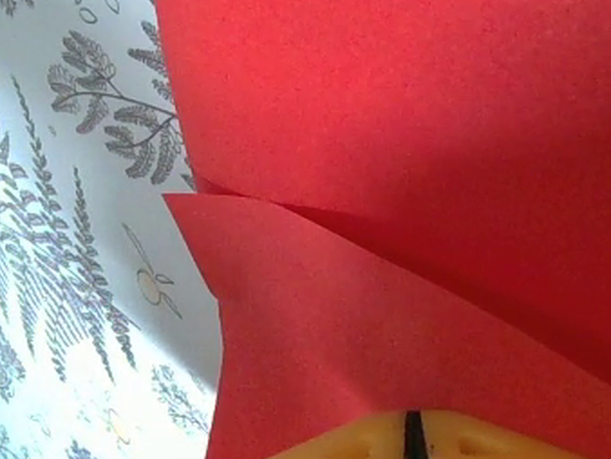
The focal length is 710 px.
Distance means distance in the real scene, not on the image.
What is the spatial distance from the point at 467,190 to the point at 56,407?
8.12 inches

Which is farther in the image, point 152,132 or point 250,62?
point 152,132

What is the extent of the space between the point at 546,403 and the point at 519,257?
0.056ft

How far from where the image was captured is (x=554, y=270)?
0.07m

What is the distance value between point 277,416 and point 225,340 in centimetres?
1.7

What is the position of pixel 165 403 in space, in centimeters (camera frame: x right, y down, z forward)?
(-3.0, 3.9, 16.6)

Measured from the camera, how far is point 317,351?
104 mm

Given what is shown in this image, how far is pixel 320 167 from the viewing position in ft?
0.29

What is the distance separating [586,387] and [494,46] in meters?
0.04

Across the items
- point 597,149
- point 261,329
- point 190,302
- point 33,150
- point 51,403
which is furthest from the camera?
point 51,403

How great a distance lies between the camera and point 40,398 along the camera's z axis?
0.850 feet

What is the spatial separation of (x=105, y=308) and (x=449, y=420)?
0.11m

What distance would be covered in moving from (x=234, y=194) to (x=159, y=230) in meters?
0.03

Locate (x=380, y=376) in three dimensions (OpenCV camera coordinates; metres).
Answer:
(0.010, 0.019, 0.095)

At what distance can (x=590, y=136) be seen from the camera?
5.9 centimetres

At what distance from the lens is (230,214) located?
108 millimetres

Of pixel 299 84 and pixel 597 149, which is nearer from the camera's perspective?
pixel 597 149

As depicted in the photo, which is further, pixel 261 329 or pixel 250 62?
pixel 261 329

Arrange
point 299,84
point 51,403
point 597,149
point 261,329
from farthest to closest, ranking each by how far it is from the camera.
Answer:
1. point 51,403
2. point 261,329
3. point 299,84
4. point 597,149

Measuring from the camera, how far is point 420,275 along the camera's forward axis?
0.08 m

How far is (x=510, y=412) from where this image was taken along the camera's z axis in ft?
0.26

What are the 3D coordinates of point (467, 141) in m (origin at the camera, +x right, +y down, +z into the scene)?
(0.017, -0.009, 0.071)

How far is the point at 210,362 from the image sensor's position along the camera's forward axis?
0.460 feet
